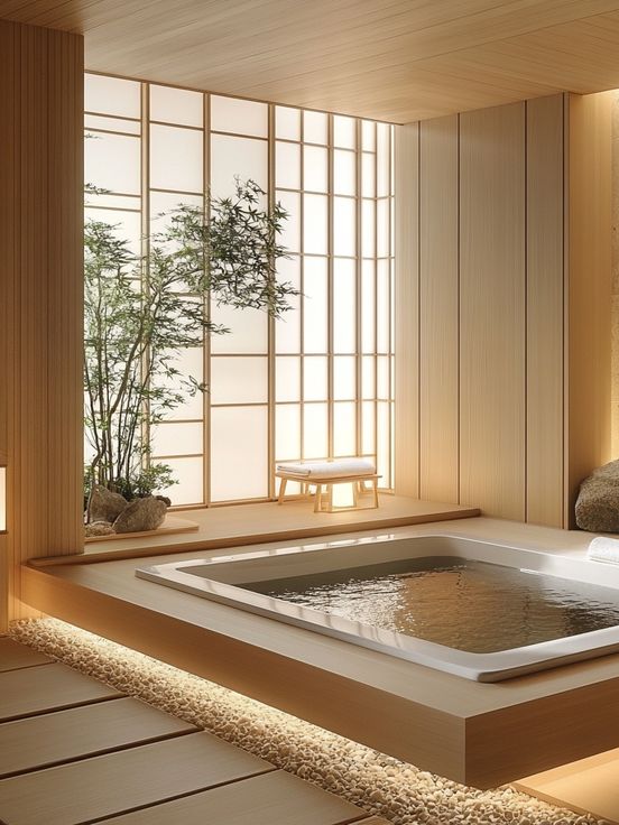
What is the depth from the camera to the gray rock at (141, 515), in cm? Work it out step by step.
Edges: (116, 518), (167, 511)
Real size across the view ≈ 27.1 cm
Apparent size = √((167 - 116)² + (518 - 511)²) = 51 px
Focal length ≈ 1130 px
Distance = focal length · real size / apparent size = 1130 · 27.1 / 51 = 600.5 cm
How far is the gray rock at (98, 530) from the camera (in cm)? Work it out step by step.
Edges: (84, 530), (113, 527)
Real size across the view ≈ 15.2 cm
Apparent size = √((113 - 84)² + (530 - 527)²) = 29 px
Distance = focal length · real size / apparent size = 1130 · 15.2 / 29 = 592.3 cm
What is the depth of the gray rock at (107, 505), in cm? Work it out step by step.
Edges: (87, 504), (127, 504)
Real size across the view ≈ 21.4 cm
Apparent size = 127 - 87 = 40 px
Distance = focal length · real size / apparent size = 1130 · 21.4 / 40 = 604.5 cm
